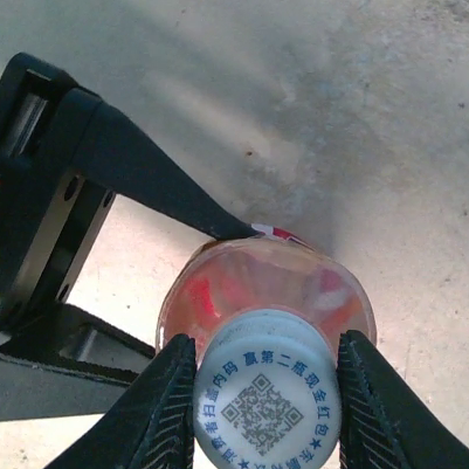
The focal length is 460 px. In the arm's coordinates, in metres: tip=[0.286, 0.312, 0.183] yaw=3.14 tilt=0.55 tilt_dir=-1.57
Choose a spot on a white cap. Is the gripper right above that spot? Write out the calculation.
White cap: at (263, 392)
Going straight down, the gripper lands at: (268, 357)
Gap right in the image ≈ -0.001 m
Gap up in the image ≈ -0.004 m
Image right, in the arm's axes = (cos(yaw), sin(yaw)) = (cos(3.14), sin(3.14)) = (-1.000, 0.002)
Image up, in the arm's axes = (-sin(yaw), cos(yaw)) = (-0.002, -1.000)
Move = gap right × image right + gap up × image up = -0.001 × (-1.000, 0.002) + (-0.004) × (-0.002, -1.000) = (0.001, 0.004) m
New position = tip + move = (0.286, 0.312) + (0.001, 0.004) = (0.287, 0.316) m
Length of the move = √(0.001² + 0.004²) = 0.004 m
Lined up (within 0.02 m)? 0.004 < 0.02, so yes
